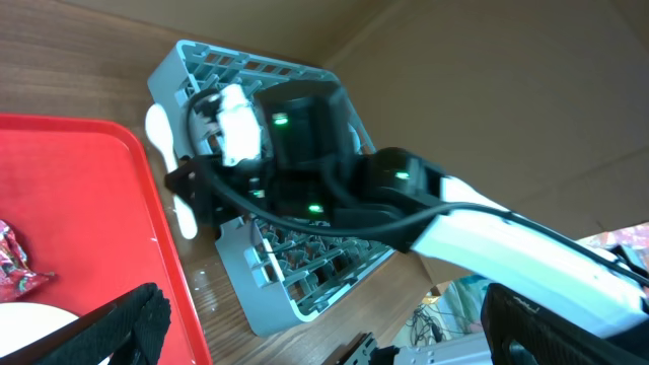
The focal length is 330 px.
Input: How far must the jaws travel forward to reach the level of the red candy wrapper, in cm? Roughly is fine.
Output: That'd be 18 centimetres.
Input: Does the red tray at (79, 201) lie closer than 70 centimetres to the tips of the claw? Return a boolean.
Output: true
Input: In which direction and by how much should the end effector translate sideways to align with the red candy wrapper, in cm? Roughly is fine.
Output: About 30 centimetres left, I think.
